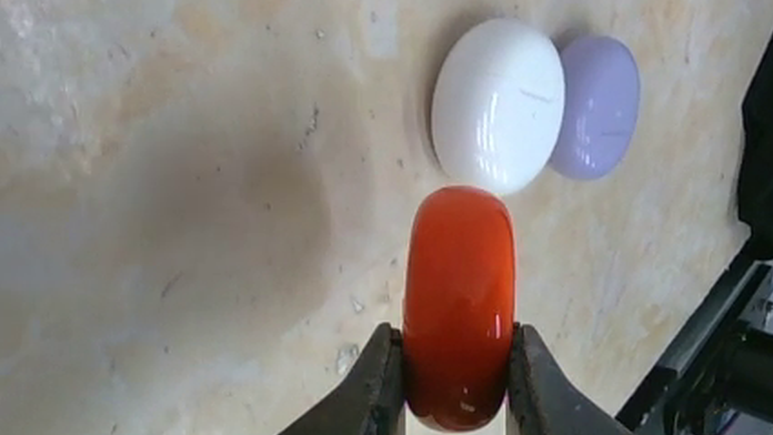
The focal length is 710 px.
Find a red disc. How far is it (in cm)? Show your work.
Location: (461, 259)
Edges: (453, 430), (464, 188)
Size in pixels = √((464 - 453)² + (430 - 188)²) = 242 px
True size ≈ 4.5 cm
Depth = focal length × true size / size in pixels = 710 × 4.5 / 242 = 13.2 cm
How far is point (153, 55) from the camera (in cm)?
12.8
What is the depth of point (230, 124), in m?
0.145
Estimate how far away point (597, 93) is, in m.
0.230
